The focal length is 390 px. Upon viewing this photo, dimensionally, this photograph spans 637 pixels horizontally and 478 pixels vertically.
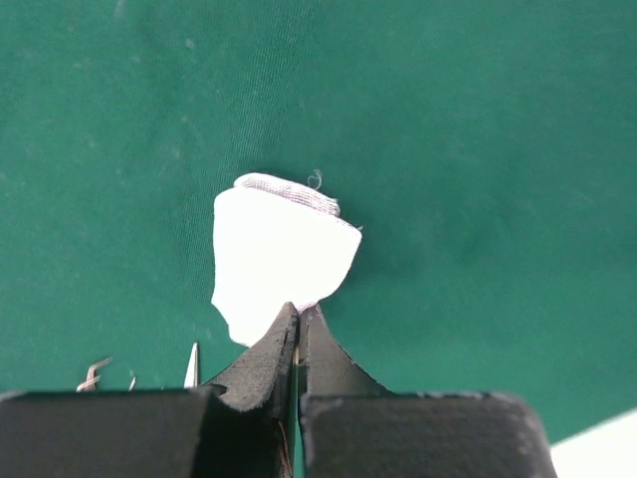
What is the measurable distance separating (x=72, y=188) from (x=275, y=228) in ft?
0.253

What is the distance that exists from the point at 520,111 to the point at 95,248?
6.42 inches

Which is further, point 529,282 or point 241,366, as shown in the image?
point 529,282

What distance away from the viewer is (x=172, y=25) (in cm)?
11.2

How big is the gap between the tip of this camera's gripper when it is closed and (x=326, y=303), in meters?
0.018

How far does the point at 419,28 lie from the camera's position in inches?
4.32

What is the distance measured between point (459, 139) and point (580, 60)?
0.129ft

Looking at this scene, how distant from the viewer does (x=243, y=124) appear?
126 mm

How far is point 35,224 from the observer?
15.0cm

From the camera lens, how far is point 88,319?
0.175 meters

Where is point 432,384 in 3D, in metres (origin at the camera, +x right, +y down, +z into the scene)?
(0.052, 0.069, 0.186)

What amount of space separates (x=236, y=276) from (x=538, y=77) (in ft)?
0.397

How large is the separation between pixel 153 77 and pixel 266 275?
7.5 cm

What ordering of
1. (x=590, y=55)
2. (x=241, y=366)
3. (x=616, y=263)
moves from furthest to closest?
1. (x=616, y=263)
2. (x=590, y=55)
3. (x=241, y=366)

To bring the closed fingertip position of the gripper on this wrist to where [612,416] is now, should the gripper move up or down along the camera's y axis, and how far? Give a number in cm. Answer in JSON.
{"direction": "down", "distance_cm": 6.3}

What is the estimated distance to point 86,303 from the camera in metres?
0.170

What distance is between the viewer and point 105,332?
0.179 metres

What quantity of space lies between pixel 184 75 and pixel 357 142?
58 millimetres

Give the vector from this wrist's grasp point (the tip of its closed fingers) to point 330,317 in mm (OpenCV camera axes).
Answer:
(11, 8, 19)

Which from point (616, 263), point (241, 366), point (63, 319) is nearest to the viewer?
point (241, 366)

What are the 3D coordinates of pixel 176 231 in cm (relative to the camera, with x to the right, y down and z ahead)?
(-5.7, -0.4, 14.8)

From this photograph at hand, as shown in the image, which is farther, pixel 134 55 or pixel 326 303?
pixel 326 303

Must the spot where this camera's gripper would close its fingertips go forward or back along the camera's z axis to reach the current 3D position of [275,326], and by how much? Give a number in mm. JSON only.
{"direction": "back", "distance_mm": 34}

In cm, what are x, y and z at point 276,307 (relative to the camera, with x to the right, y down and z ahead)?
(-1.9, 2.5, 15.0)

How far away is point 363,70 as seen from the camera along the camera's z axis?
0.116 m

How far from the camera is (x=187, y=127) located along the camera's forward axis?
128 millimetres
